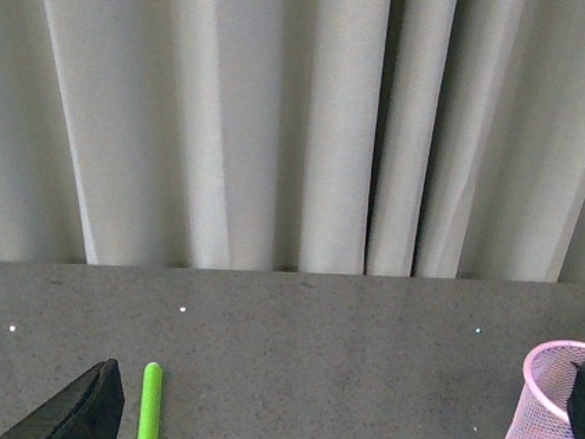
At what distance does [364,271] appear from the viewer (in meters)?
0.685

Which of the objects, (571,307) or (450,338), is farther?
(571,307)

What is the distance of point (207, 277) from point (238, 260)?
4.1cm

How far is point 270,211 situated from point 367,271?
14.3 centimetres

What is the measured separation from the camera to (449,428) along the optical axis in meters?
0.453

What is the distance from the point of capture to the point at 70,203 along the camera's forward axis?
650mm

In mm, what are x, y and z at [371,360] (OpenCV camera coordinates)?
(77, 137, 528)

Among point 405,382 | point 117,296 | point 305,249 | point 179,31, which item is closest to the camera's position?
point 405,382

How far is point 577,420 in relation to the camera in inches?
3.75

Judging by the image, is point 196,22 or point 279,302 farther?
point 279,302

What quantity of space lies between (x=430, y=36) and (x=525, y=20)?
3.93 inches

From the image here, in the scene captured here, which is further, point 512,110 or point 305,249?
point 305,249

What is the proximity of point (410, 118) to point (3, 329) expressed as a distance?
1.511ft

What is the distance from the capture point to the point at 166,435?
0.428 m

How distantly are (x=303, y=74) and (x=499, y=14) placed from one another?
192 millimetres

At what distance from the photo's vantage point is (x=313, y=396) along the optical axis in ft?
1.566

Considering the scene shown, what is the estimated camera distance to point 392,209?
24.80 inches

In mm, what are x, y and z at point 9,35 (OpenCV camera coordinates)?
(-280, -181, 560)

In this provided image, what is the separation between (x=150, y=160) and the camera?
2.065 ft

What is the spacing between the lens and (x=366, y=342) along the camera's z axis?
0.552 meters

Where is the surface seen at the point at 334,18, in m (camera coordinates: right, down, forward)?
(0.039, -0.188, 0.538)

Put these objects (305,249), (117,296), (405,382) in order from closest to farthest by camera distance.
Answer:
(405,382) < (117,296) < (305,249)

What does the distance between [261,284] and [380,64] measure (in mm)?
271
